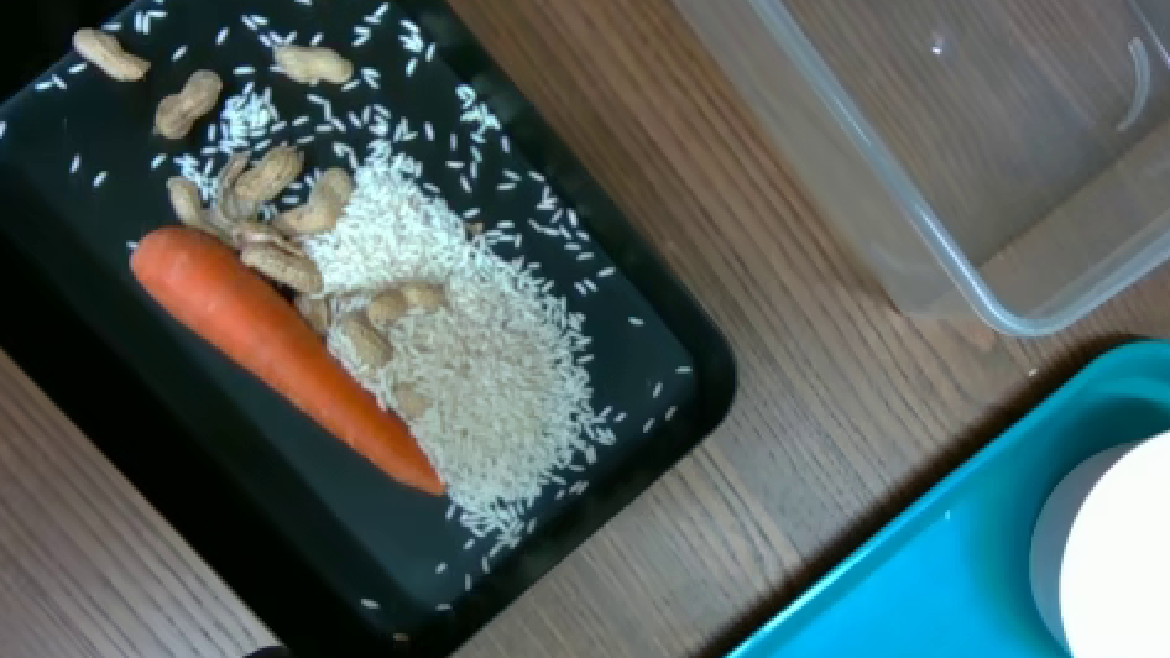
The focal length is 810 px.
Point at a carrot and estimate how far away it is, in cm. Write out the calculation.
Location: (211, 293)
Edge pixels: (150, 237), (438, 494)
Span in pixels = sqrt((438 - 150)^2 + (494 - 237)^2) = 386 px
True span ≈ 13.3 cm
Depth = focal length * true span / span in pixels = 810 * 13.3 / 386 = 27.9 cm
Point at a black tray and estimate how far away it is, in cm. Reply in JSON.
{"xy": [102, 350], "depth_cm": 29.9}
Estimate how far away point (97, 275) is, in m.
0.298
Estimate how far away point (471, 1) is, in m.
0.309
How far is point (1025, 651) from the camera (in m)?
0.341
